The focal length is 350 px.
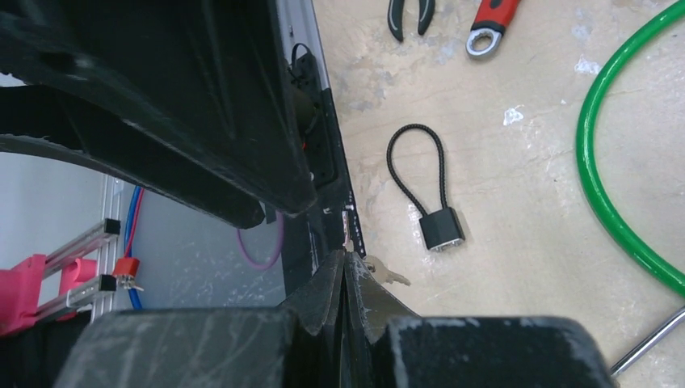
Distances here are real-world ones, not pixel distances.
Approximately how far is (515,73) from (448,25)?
0.102 metres

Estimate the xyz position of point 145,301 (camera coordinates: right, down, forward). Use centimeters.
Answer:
(-32.8, 16.6, 56.2)

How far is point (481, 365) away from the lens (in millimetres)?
30

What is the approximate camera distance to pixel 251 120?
4.66 inches

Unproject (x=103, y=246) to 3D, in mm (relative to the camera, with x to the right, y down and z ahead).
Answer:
(-484, 93, 686)

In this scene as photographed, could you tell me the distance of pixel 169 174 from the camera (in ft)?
0.446

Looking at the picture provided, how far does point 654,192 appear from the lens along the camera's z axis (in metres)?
0.253

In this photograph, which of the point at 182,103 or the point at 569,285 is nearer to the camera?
the point at 182,103

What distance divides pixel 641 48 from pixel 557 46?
6.1cm

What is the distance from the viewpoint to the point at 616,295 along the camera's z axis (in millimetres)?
251

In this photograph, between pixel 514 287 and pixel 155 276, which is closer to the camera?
pixel 514 287

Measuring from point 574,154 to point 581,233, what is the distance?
0.065m

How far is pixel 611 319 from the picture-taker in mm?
249

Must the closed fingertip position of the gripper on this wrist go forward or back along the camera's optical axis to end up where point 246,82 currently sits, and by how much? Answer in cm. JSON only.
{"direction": "back", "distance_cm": 2.9}

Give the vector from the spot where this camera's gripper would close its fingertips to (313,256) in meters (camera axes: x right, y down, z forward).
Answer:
(-0.039, 0.040, 0.252)

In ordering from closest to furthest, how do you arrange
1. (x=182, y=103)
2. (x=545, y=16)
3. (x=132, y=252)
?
(x=182, y=103), (x=545, y=16), (x=132, y=252)

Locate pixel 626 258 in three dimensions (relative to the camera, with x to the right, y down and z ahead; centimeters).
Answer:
(20.3, 4.3, 25.3)

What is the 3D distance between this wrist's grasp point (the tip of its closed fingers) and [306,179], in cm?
4.0

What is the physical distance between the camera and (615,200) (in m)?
0.265

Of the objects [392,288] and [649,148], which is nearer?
[649,148]

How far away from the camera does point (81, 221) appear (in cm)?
235.0

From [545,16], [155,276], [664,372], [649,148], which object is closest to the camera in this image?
[664,372]

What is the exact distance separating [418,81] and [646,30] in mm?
195

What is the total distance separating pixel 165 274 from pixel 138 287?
7.5 centimetres

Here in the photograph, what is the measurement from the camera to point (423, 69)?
0.387 meters

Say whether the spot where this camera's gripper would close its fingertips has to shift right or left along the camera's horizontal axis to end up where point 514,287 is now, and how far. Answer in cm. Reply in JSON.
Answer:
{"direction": "right", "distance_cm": 13.9}

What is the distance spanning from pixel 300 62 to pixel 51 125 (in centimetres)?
40.6
